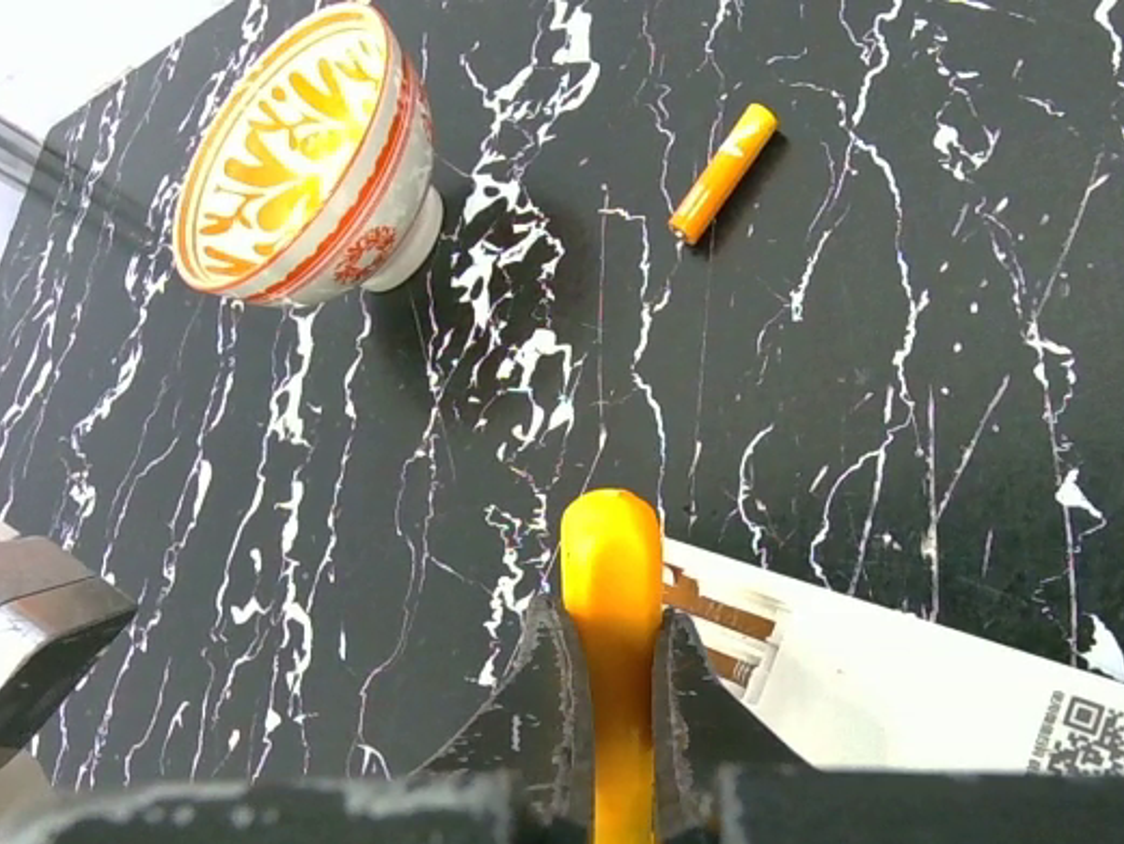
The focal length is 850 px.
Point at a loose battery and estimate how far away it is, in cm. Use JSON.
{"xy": [723, 175], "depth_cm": 24.6}
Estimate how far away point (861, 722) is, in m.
0.17
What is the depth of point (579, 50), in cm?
31.6
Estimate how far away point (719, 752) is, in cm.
8.3
